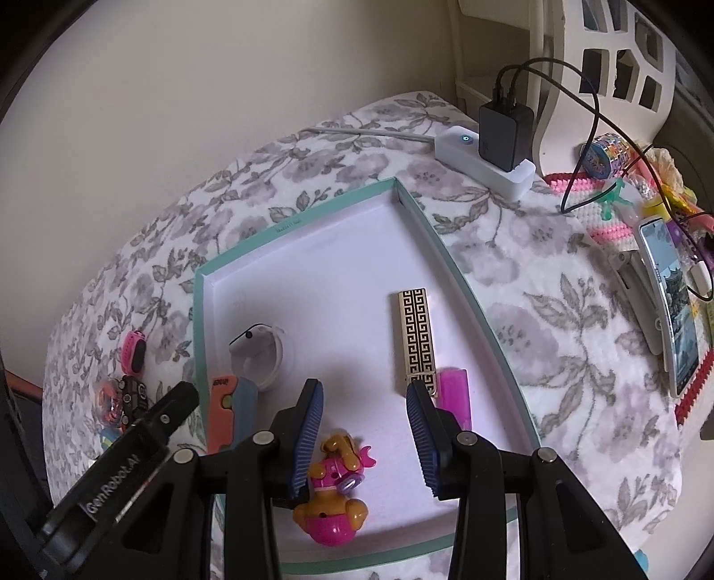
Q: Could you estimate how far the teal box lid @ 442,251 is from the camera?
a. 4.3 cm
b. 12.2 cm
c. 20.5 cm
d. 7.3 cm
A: c
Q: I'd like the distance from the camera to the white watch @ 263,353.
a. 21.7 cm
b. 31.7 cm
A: a
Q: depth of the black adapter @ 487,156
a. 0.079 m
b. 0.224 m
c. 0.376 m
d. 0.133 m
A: b
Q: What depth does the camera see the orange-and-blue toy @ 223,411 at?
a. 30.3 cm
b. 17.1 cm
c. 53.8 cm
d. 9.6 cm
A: b
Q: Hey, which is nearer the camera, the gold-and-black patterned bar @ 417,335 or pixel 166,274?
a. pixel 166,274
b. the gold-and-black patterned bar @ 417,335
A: b
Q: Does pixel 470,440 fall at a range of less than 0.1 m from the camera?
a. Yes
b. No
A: a
